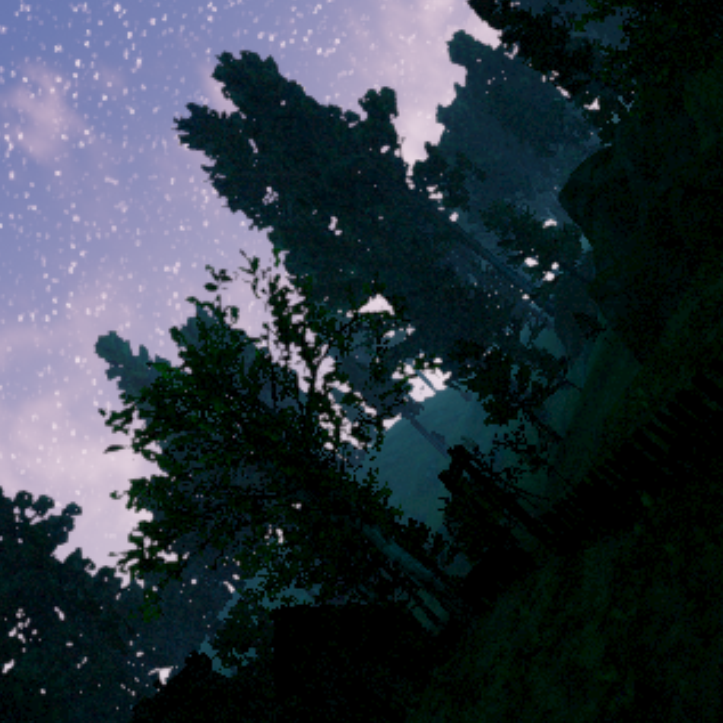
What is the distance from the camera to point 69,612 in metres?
89.8

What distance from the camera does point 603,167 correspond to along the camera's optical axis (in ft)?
167

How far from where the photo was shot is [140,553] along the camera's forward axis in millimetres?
29346

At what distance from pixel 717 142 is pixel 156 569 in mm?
33344

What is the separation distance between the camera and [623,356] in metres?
51.5

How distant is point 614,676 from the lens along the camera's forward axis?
11.4 metres

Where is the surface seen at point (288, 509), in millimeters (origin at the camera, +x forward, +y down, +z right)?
(53044, 9281, -4264)

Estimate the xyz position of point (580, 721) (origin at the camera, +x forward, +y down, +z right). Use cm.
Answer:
(1289, 581, 377)

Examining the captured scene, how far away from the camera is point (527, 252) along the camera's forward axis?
7485cm

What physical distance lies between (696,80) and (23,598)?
84.8 metres

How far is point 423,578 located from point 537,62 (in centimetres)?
4302

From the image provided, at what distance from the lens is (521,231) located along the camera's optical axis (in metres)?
75.4

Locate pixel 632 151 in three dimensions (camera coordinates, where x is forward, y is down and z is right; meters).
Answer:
(46.55, -14.56, 18.88)

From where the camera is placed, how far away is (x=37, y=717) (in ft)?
258

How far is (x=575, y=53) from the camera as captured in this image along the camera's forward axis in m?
51.3
